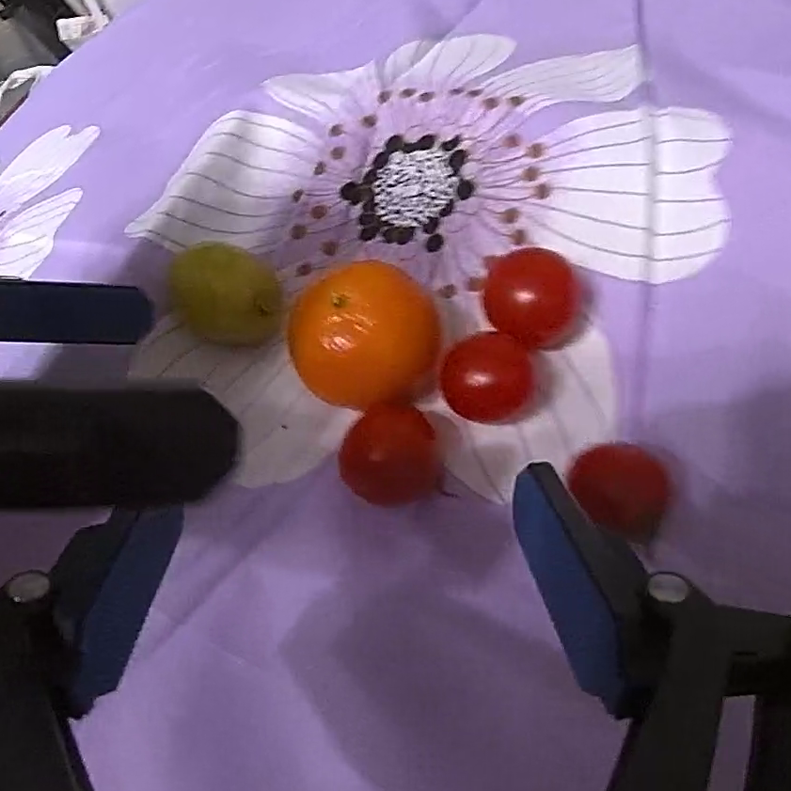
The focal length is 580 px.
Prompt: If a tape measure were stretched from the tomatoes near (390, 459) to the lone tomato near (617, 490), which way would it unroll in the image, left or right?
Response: right

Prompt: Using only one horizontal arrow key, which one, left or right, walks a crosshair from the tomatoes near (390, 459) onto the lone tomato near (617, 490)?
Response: right

